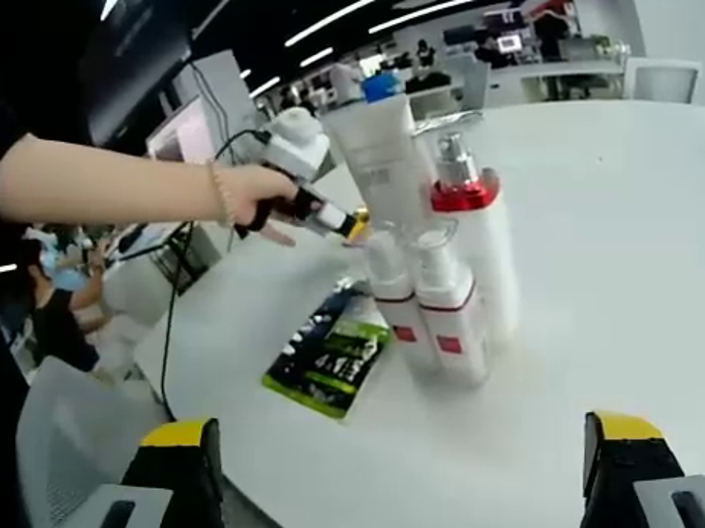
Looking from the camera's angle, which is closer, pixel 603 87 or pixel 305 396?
pixel 305 396

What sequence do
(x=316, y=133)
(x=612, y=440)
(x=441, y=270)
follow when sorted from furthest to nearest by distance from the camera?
(x=316, y=133), (x=441, y=270), (x=612, y=440)

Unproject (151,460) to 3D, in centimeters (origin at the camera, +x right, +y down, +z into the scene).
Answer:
(-6.4, 5.7, 7.1)

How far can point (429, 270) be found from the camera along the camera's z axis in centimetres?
16.3

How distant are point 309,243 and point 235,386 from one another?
28.5cm

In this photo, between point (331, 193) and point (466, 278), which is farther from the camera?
point (331, 193)

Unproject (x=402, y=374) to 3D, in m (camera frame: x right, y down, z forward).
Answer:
(0.038, 0.088, 0.245)

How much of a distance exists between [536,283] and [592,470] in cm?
22.5

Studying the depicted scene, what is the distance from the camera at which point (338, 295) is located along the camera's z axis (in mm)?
372

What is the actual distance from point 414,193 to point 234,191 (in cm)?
20.5

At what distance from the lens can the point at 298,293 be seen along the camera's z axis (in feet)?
1.383

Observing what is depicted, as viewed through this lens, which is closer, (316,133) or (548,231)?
(548,231)

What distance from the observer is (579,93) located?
7.149ft

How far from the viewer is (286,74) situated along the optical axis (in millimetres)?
4731

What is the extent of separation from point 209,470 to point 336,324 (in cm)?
25.2

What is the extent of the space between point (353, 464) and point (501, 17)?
5.499 meters

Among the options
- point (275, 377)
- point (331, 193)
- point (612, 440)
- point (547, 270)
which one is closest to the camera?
point (612, 440)

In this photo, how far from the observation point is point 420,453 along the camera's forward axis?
0.182 m

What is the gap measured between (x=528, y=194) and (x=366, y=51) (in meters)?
5.369

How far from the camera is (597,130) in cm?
50.2

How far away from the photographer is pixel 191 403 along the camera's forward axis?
1.057 ft

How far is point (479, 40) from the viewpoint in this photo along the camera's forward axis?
12.677ft

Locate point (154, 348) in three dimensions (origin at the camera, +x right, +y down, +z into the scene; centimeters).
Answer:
(-35.9, 14.3, 48.7)
